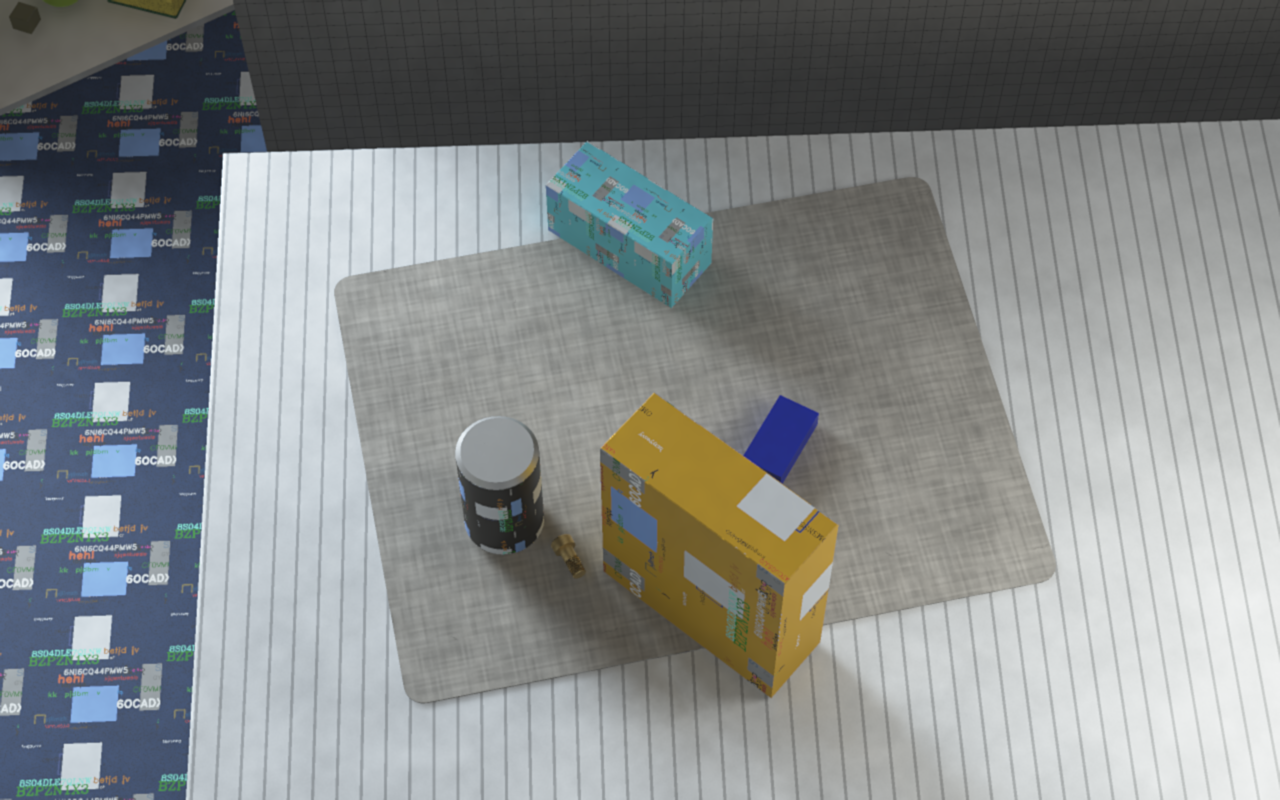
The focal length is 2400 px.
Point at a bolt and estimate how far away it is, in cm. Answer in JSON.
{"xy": [568, 554], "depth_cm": 196.4}
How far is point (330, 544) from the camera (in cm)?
198.7
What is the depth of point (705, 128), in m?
2.56
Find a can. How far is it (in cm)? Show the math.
Location: (500, 484)
Edge pixels: (460, 489), (541, 481)
Apparent size = √((541 − 460)² + (489 − 481)²) = 81 px
Actual size ≈ 6.4 cm
Distance from the camera = focal length × actual size ÷ apparent size = 2400 × 6.4 ÷ 81 = 189.6 cm
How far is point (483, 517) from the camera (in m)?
1.92
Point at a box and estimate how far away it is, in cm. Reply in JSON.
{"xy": [715, 544], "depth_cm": 177.1}
